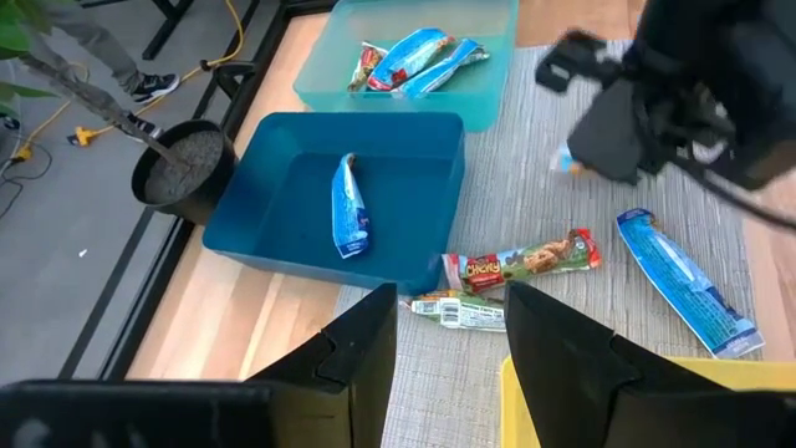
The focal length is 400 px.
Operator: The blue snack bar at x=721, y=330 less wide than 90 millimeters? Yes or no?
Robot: Yes.
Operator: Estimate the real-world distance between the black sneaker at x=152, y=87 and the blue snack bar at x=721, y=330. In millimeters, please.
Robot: The vector from the black sneaker at x=152, y=87 to the blue snack bar at x=721, y=330 has a length of 2876 millimeters.
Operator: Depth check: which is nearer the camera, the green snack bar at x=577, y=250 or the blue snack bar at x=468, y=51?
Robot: Looking at the green snack bar at x=577, y=250 and the blue snack bar at x=468, y=51, what sits nearer the lens is the green snack bar.
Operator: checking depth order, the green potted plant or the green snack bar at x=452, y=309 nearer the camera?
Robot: For the green potted plant versus the green snack bar at x=452, y=309, closer to the camera is the green snack bar.
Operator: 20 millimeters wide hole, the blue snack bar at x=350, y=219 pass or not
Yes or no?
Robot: No.
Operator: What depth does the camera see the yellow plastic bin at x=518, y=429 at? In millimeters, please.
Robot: The yellow plastic bin at x=518, y=429 appears at a camera distance of 323 millimeters.
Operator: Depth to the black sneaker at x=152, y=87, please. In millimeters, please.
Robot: The range from the camera to the black sneaker at x=152, y=87 is 2397 millimeters.
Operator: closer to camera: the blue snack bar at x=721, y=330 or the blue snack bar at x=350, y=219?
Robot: The blue snack bar at x=721, y=330 and the blue snack bar at x=350, y=219 differ in depth, and the closer of them is the blue snack bar at x=721, y=330.
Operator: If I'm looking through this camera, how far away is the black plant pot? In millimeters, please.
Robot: The image puts the black plant pot at a depth of 441 millimeters.
